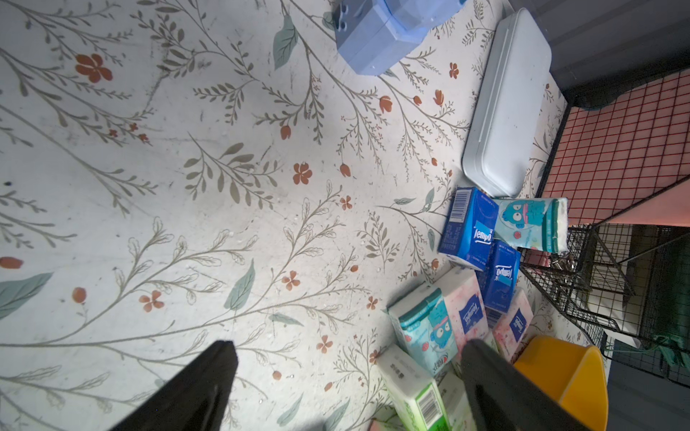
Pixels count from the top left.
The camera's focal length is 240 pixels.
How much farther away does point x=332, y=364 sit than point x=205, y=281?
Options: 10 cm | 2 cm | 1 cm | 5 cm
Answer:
5 cm
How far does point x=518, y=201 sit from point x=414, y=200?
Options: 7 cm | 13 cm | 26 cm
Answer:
13 cm
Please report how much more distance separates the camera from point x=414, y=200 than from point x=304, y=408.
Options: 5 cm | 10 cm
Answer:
5 cm
